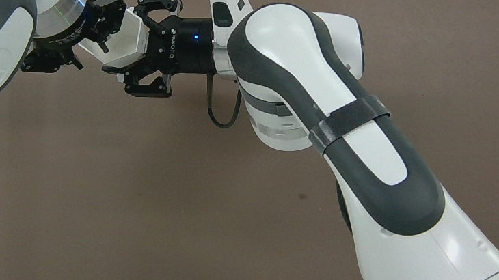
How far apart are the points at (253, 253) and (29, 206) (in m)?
0.408
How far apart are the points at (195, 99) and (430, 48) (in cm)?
44.0
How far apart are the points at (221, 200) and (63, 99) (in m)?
0.340
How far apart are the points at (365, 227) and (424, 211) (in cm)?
4.7
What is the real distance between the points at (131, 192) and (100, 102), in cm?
17.4
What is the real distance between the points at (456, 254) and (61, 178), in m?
0.677
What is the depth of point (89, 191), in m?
0.839
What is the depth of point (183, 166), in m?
0.842
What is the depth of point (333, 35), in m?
0.538
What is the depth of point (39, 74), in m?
0.849
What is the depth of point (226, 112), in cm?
86.2
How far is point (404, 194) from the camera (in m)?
0.353
